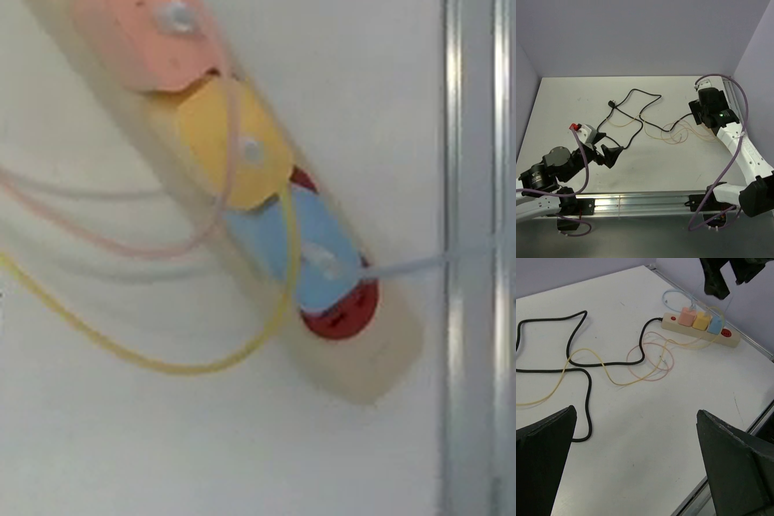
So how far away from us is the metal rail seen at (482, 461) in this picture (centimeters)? The depth is 46.8 centimeters.
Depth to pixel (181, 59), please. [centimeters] The depth is 28.5 centimeters.
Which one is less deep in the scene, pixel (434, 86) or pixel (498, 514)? Pixel (434, 86) is nearer the lens.
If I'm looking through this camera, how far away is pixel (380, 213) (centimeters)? About 40.8 centimeters from the camera.
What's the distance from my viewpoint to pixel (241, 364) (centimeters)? Roughly 38.7 centimeters.
